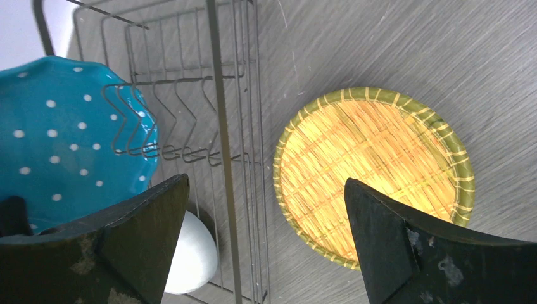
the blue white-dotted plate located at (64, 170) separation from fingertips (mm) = 272
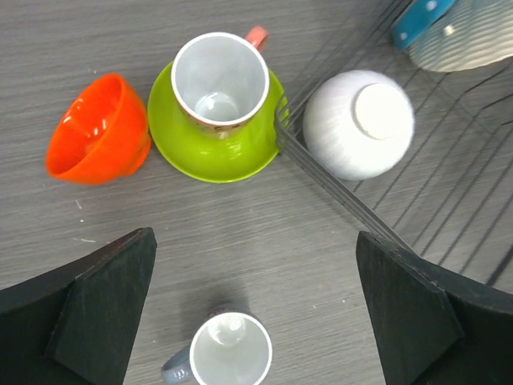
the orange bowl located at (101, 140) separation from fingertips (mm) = 200
